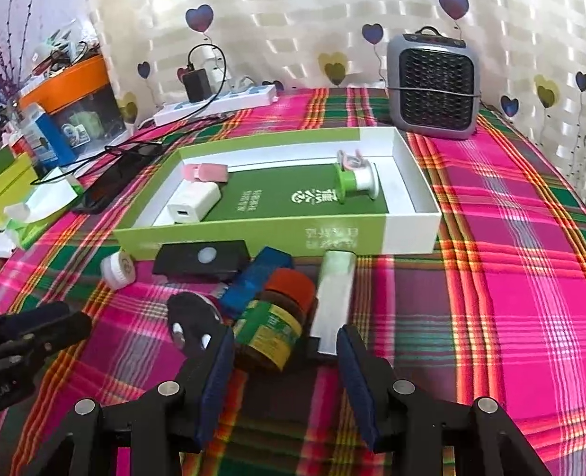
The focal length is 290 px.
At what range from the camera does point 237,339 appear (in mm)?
126

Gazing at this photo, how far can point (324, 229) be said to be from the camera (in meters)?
0.180

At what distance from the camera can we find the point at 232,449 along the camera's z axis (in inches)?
4.36

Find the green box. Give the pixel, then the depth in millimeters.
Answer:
(285, 236), 187 millimeters

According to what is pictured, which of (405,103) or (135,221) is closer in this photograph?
(135,221)

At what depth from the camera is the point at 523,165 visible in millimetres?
266

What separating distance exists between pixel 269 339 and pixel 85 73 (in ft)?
2.105

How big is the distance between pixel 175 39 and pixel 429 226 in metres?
0.643

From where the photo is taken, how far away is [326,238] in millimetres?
185

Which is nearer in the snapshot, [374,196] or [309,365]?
[309,365]

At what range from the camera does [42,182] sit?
0.307 m

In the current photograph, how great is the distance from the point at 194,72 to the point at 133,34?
214mm

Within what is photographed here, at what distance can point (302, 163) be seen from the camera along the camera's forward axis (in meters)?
0.295

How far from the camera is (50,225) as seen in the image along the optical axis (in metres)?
0.304

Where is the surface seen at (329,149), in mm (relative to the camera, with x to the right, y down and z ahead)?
(38, -92, 291)

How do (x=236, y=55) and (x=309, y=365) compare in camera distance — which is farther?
(x=236, y=55)

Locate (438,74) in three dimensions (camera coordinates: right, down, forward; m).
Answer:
(0.168, -0.191, 0.269)

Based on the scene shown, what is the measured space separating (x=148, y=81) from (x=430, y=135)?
61.8cm
